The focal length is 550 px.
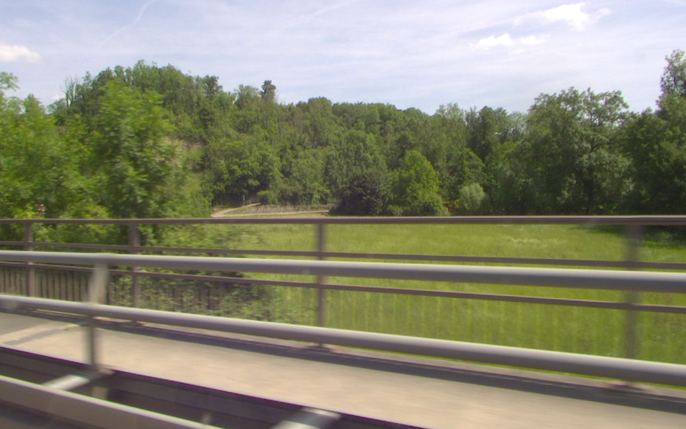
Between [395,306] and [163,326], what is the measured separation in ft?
59.3

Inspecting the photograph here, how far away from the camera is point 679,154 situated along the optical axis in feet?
207

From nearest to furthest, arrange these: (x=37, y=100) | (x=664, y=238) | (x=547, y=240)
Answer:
1. (x=37, y=100)
2. (x=547, y=240)
3. (x=664, y=238)

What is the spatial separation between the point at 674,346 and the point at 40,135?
70.2 ft

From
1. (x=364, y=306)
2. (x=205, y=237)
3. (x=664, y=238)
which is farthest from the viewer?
(x=664, y=238)

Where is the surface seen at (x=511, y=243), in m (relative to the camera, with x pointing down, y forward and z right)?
(2.77, 56.39, 16.31)

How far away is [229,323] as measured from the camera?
965cm

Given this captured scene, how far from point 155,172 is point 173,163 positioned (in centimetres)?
42

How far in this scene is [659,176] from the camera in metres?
64.6

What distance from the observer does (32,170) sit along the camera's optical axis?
12.1m

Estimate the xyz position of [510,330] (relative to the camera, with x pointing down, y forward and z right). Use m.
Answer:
(4.39, 22.61, 6.54)

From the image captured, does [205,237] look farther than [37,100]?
No

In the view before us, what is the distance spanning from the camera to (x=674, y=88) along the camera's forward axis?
79827 mm

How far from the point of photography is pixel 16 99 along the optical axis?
48.6 ft

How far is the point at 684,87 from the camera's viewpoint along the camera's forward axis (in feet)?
258

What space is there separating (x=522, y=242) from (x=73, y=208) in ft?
166

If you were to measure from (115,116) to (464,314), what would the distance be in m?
18.4

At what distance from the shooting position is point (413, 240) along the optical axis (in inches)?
2295

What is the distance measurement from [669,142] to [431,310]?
5233 cm

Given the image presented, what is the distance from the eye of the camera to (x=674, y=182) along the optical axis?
209ft

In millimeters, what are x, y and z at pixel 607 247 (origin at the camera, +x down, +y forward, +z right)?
(2986, 54869, 24667)

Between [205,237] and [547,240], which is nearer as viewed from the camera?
[205,237]

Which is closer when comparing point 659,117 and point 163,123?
point 163,123
